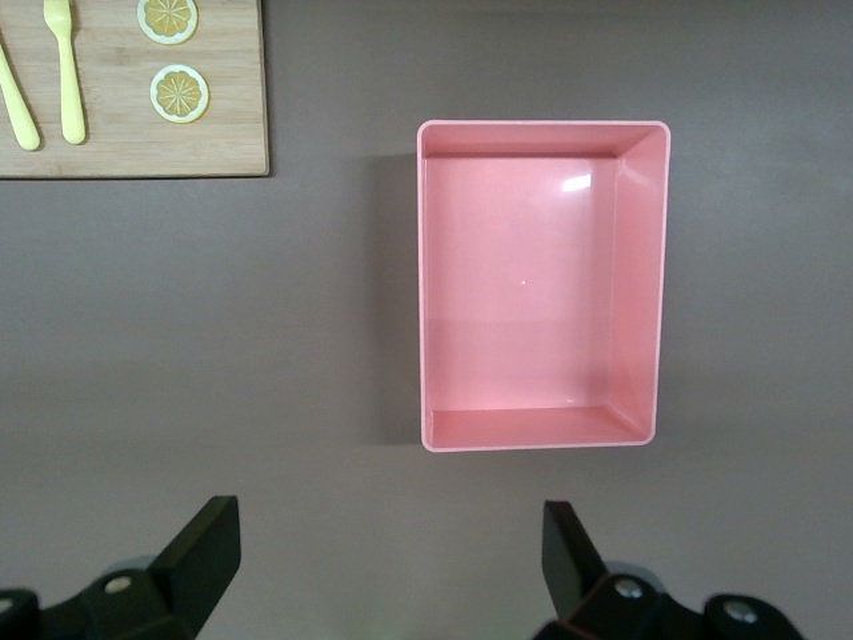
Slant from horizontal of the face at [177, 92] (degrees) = 0
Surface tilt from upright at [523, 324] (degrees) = 90
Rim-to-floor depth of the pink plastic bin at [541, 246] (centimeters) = 9.6
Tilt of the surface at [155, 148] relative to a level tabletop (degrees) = 1
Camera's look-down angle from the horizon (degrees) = 82
